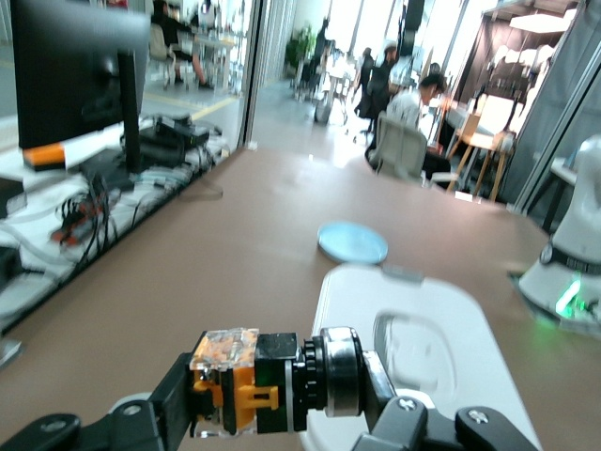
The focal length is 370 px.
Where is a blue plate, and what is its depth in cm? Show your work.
Location: (347, 241)
Edges: (319, 240), (387, 245)
Size in pixels = sqrt((387 - 319)^2 + (245 - 240)^2) = 68 px
Real size ≈ 18.4 cm
Distance from the camera = focal length * real size / size in pixels = 370 * 18.4 / 68 = 100.1 cm
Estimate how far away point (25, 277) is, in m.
0.611
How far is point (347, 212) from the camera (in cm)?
114.2
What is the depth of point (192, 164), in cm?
120.6
